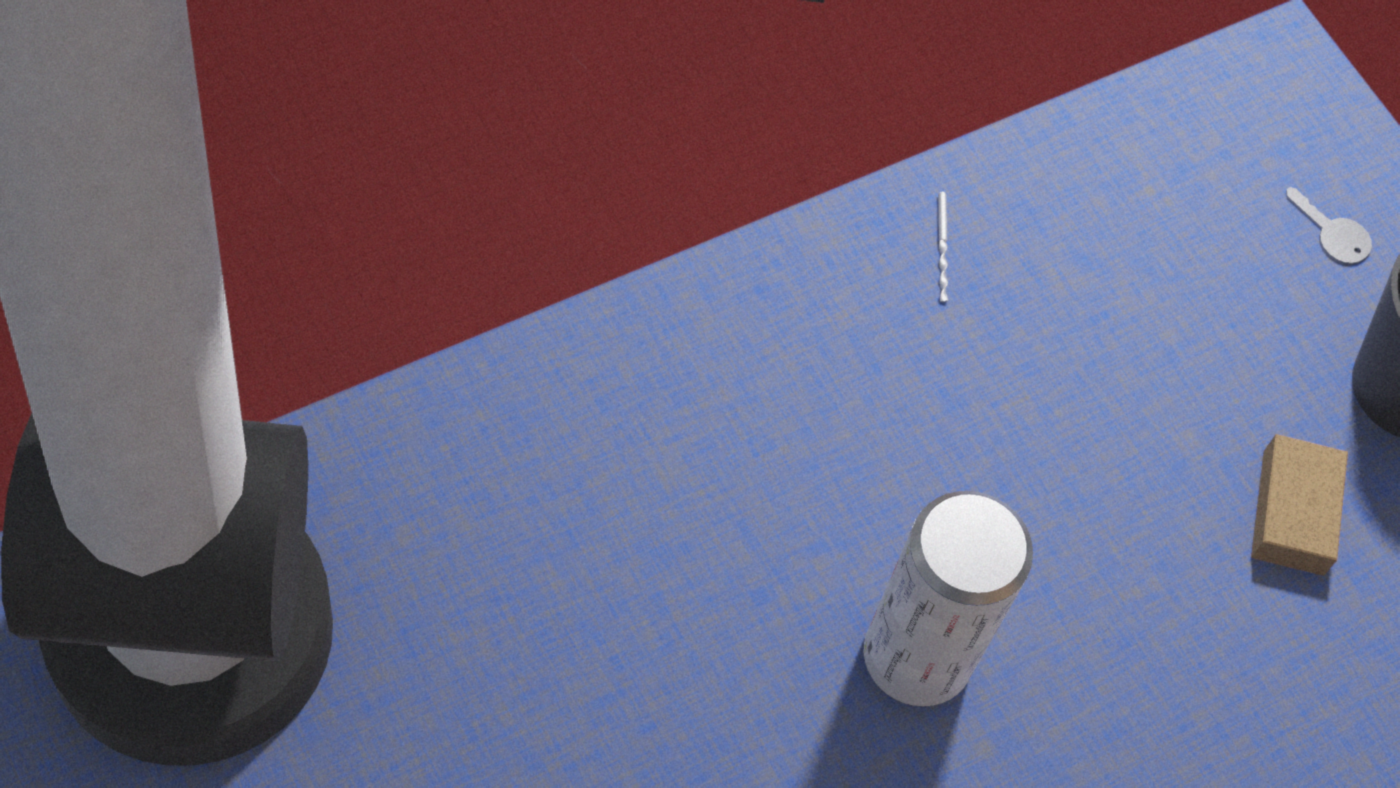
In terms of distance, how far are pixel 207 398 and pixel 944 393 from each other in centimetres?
43.9

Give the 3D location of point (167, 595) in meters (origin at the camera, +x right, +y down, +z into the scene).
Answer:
(-0.212, 0.080, 0.884)

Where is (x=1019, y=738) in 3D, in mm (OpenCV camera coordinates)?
(150, 162, 1043)

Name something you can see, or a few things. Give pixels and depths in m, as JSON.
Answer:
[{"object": "key", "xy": [1335, 233], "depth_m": 1.191}, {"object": "can", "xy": [947, 597], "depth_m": 0.931}]

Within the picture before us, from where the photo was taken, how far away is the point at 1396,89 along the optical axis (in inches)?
85.17

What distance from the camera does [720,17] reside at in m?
2.127

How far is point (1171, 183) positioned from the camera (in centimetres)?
120.0

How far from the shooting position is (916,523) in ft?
3.100

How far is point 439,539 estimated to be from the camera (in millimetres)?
1063

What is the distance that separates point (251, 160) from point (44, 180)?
135.0 cm

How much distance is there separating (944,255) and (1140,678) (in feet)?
0.804

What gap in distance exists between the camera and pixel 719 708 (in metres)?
1.036

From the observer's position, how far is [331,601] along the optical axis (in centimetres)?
104.3

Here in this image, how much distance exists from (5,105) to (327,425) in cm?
44.7

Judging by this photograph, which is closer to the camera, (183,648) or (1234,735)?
(183,648)

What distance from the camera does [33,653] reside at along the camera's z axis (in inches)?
40.06

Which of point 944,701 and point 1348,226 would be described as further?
point 1348,226

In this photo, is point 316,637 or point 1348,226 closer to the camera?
point 316,637
